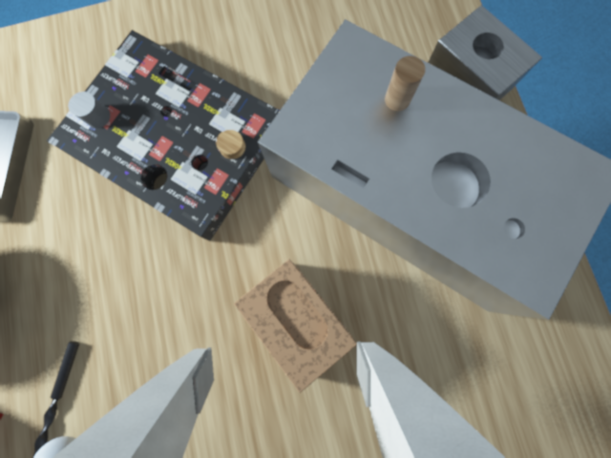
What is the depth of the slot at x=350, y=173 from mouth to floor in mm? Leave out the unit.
10
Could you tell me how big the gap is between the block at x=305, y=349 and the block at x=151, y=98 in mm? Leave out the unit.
57
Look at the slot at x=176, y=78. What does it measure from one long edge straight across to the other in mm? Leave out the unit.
9
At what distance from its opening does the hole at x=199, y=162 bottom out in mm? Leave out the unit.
17
